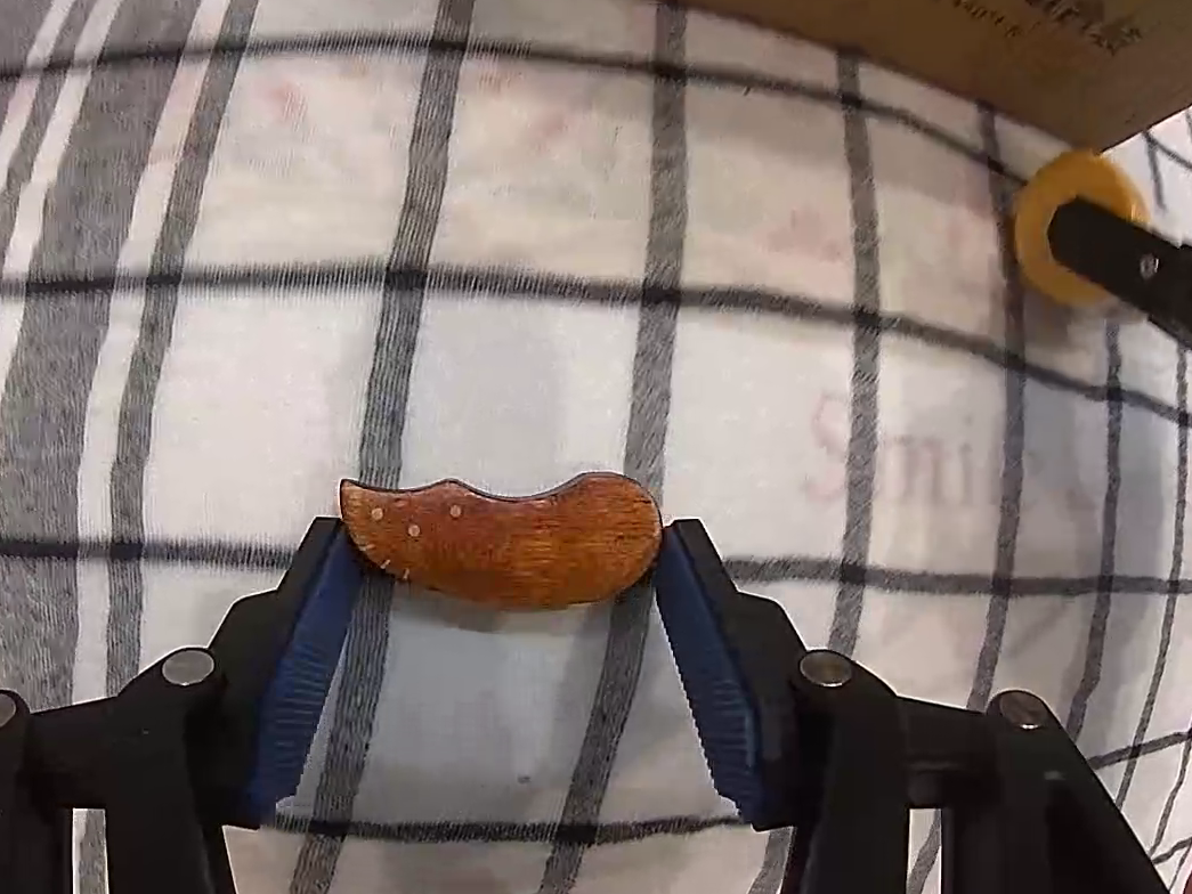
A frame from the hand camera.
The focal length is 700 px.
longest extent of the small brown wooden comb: 50 mm
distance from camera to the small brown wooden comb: 112 mm
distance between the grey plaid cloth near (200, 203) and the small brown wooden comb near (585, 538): 104 mm
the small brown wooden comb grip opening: 19 mm
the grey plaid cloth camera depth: 138 mm
